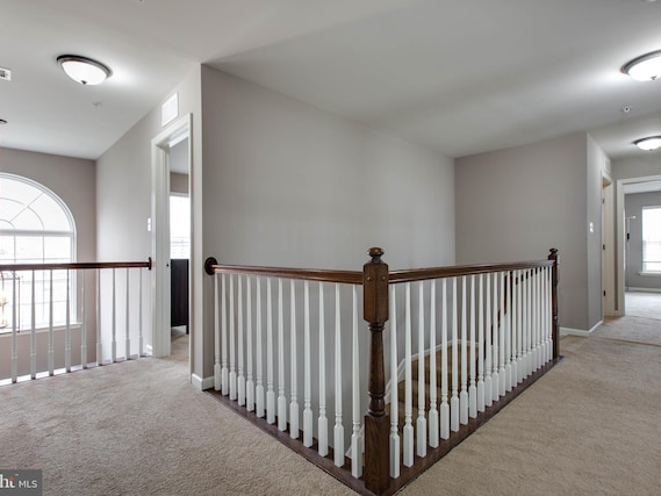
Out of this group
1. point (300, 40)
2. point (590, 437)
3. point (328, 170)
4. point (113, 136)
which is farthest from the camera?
point (113, 136)

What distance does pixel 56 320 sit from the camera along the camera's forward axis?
519cm

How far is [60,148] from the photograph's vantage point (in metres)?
4.67

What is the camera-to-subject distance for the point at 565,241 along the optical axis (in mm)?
4346

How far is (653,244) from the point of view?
835cm

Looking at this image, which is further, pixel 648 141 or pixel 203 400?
pixel 648 141

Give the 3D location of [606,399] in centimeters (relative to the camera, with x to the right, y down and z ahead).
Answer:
(190, 104, 240)

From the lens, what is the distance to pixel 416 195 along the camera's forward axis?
15.4 ft

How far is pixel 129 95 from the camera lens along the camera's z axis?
10.3ft

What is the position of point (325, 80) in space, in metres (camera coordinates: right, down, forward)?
(-0.04, -1.38, 2.90)

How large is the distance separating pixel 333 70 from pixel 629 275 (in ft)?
32.2

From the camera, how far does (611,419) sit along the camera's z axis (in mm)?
2105

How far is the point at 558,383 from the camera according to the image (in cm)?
269

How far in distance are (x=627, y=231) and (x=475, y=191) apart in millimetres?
6351

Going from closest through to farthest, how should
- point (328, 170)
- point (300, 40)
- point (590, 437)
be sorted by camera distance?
point (590, 437) < point (300, 40) < point (328, 170)

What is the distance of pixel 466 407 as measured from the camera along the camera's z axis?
2.02 meters

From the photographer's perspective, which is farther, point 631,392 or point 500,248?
point 500,248

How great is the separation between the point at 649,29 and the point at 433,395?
262 cm

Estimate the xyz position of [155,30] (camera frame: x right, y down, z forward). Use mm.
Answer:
(-1104, -1369, 2222)

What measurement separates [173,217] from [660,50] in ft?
19.1

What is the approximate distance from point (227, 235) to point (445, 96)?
2.32 m

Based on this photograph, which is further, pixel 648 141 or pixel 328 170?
pixel 648 141

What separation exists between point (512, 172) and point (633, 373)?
112 inches
